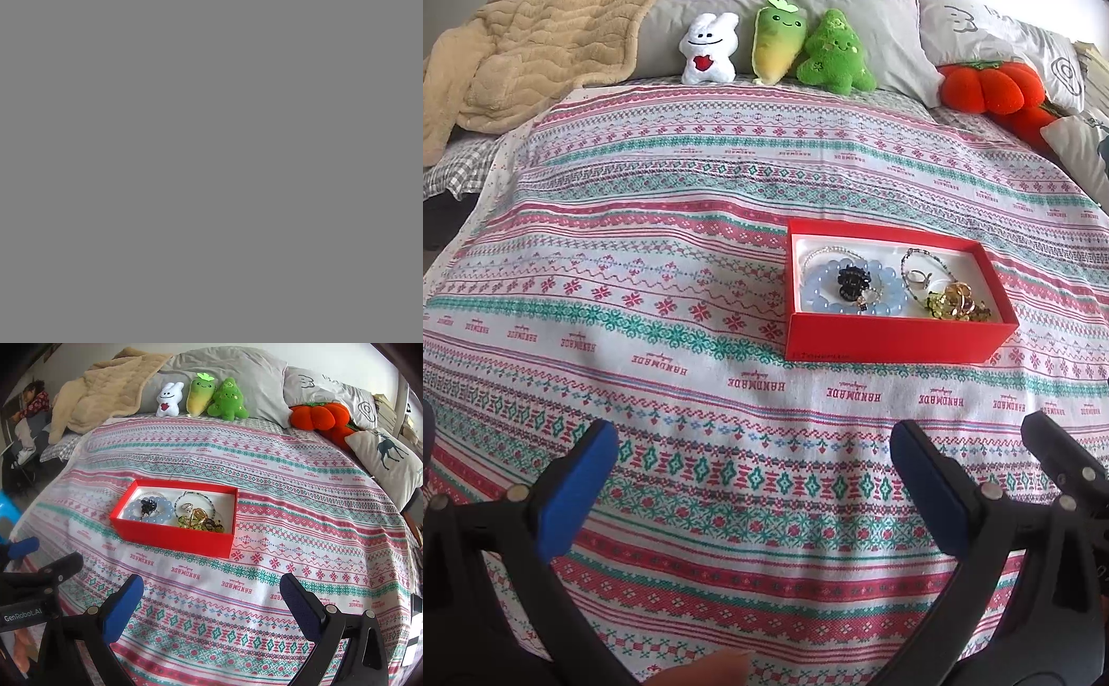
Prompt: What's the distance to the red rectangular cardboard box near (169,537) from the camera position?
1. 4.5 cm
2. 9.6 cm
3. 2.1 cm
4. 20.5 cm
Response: 4

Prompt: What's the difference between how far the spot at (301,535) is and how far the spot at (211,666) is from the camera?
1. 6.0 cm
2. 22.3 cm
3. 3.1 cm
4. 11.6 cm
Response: 4

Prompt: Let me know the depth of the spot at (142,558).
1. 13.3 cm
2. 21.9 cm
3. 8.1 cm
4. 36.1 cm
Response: 2

